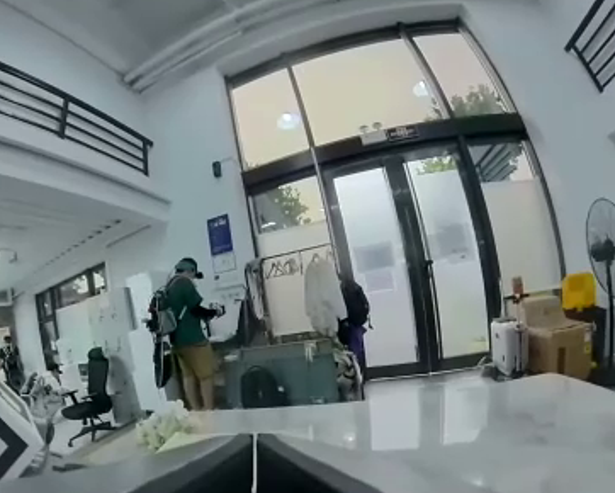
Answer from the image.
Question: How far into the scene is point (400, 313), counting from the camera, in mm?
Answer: Seen from the camera, point (400, 313) lies at a depth of 2718 millimeters.

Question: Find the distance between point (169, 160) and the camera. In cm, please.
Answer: The distance from the camera to point (169, 160) is 319.7 centimeters.

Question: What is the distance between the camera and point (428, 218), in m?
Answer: Relative to the camera, point (428, 218) sits at a depth of 2.814 meters.

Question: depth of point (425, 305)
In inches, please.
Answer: From the viewpoint of this photo, point (425, 305) is 105.6 inches away.

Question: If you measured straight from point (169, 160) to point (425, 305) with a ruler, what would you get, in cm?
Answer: Measured point to point, point (169, 160) and point (425, 305) are 361.5 centimeters apart.

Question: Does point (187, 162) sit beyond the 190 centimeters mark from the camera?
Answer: yes

